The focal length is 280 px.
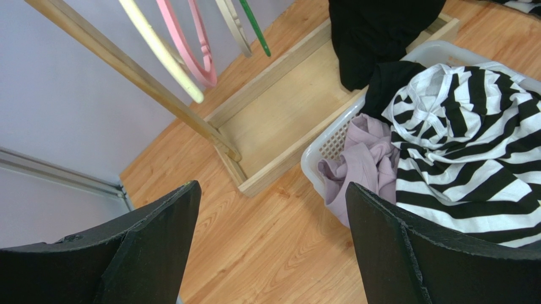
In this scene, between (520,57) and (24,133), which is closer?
(520,57)

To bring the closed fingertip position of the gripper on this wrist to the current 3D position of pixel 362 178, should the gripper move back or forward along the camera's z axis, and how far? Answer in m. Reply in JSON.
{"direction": "forward", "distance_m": 0.261}

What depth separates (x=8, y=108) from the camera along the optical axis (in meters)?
0.55

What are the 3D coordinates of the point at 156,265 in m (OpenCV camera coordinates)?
(-0.041, 0.038, 0.094)

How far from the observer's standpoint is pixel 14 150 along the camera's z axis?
603 millimetres

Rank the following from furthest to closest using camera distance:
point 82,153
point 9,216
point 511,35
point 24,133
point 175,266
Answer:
point 82,153 > point 24,133 > point 511,35 > point 9,216 > point 175,266

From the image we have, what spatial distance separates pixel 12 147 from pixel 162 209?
73.0 cm

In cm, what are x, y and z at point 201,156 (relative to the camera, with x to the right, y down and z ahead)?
(-19.2, 0.6, 72.1)

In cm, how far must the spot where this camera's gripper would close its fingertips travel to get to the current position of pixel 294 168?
46.5

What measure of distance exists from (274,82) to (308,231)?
0.39 m

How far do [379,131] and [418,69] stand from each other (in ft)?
0.43

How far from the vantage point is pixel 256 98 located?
28.36 inches

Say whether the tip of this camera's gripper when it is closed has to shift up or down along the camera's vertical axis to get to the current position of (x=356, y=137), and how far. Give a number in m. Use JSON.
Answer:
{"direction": "up", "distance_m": 0.049}

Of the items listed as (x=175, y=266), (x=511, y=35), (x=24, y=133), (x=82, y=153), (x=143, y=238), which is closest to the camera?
(x=143, y=238)

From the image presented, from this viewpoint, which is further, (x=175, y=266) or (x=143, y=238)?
(x=175, y=266)

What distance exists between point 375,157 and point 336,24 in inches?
15.38

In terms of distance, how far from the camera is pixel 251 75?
30.19 inches

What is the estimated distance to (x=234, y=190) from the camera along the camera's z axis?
2.125 feet

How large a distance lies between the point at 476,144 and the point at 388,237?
37.5 centimetres

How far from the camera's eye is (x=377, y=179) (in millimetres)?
421

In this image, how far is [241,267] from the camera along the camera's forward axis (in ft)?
1.87

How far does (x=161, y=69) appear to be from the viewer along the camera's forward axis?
0.70 meters

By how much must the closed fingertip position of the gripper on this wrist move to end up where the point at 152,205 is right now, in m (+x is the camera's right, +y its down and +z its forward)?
(-0.046, 0.001, -0.044)

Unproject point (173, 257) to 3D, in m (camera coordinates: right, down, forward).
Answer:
(-0.041, 0.041, 0.109)

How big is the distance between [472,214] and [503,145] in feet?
0.32

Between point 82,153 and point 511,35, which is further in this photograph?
point 82,153

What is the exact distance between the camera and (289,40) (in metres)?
0.76
